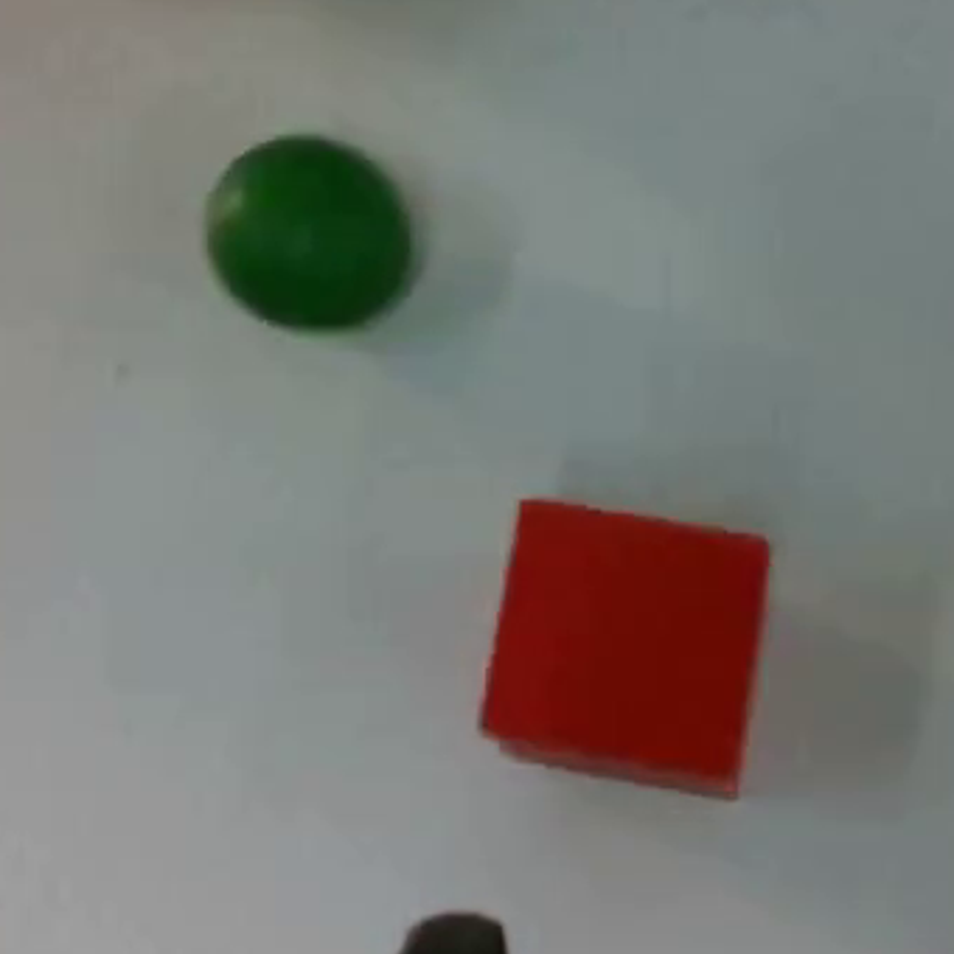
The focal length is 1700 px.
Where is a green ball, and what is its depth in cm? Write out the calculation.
Location: (312, 239)
Edges: (206, 232), (411, 232)
Span in pixels = 411 − 206 = 205 px
Physical span ≈ 4.4 cm
Depth = focal length × physical span / span in pixels = 1700 × 4.4 / 205 = 36.5 cm
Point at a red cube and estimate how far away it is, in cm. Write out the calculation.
Location: (624, 663)
Edges: (499, 625), (754, 667)
Span in pixels = √((754 − 499)² + (667 − 625)²) = 258 px
Physical span ≈ 4.9 cm
Depth = focal length × physical span / span in pixels = 1700 × 4.9 / 258 = 32.3 cm
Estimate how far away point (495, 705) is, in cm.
32.0
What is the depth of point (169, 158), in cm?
41.1
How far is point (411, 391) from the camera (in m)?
0.39
